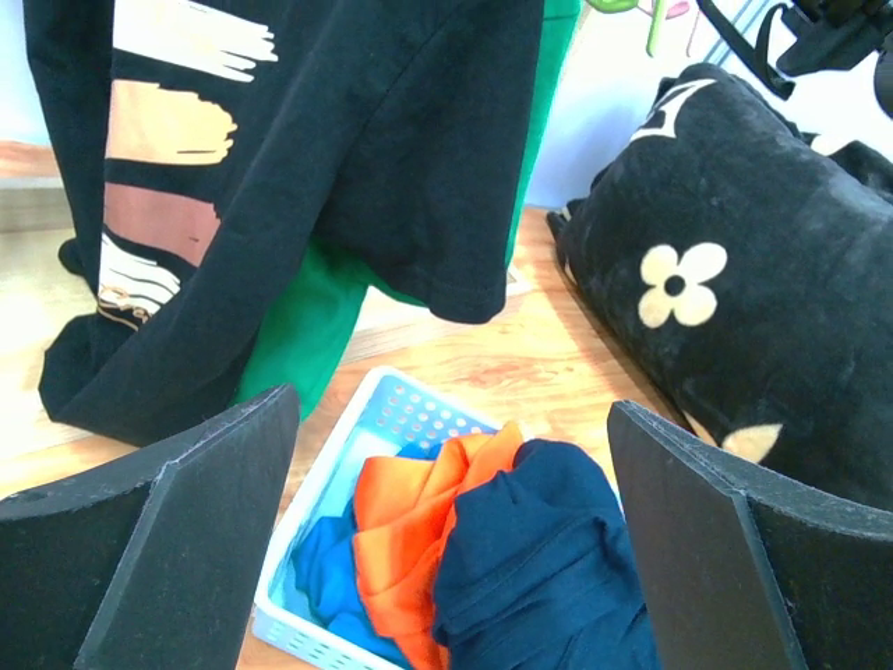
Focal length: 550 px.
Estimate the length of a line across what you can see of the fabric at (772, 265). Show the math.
Real size ≈ 38.1 cm
Opposite edges: (689, 422), (839, 141)
Size in pixels = √((839 − 689)² + (422 − 141)²) = 319 px
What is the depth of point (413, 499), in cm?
39.8
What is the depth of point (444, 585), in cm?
31.1
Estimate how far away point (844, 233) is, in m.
0.543
